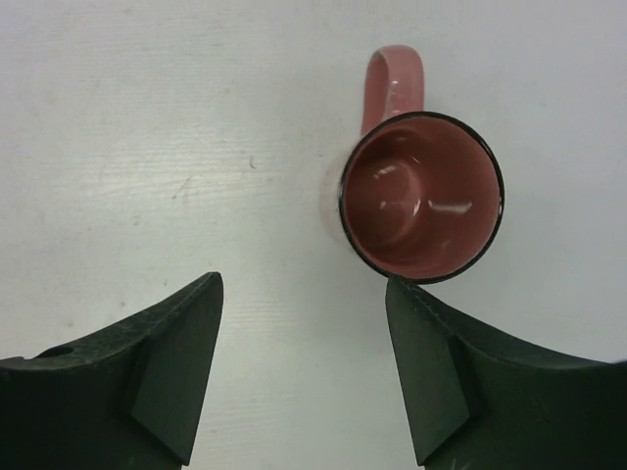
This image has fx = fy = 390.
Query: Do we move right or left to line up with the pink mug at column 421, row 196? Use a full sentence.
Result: Measured against the claw, the pink mug at column 421, row 196 lies right.
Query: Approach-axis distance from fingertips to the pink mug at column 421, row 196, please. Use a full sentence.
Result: Ignoring sideways offset, the pink mug at column 421, row 196 is ahead of the fingertips along the tool axis by 13.2 centimetres.
